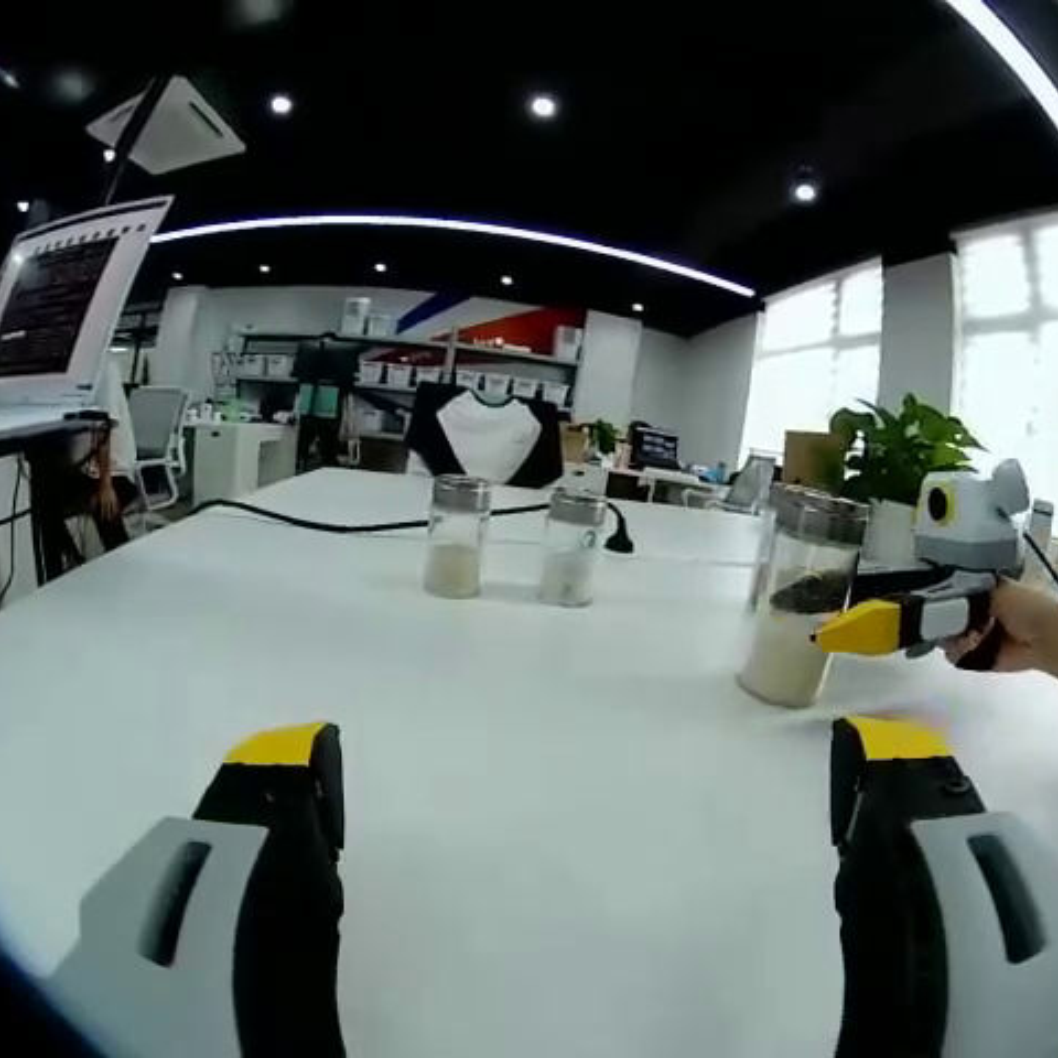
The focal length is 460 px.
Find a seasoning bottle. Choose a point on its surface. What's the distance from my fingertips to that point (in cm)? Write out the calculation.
Where the fingertips would meet: pixel (581, 703), depth ≈ 12.4 cm
Seasoning bottle: pixel (459, 508), depth ≈ 32.6 cm
Forward = object depth - fingertip depth = 32.6 - 12.4 = 20.2 cm
Right of the fingertips ≈ -9.3 cm
Down from the fingertips ≈ -6.3 cm
Straight-line distance = √(forward² + right² + down²) = √(20.2² + (-9.3)² + (-6.3)²) = 23.1 cm
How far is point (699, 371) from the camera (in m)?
5.177
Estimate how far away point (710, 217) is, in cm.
294.2
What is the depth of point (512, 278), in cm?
481.4
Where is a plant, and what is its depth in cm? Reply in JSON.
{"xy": [891, 450], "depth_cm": 76.4}
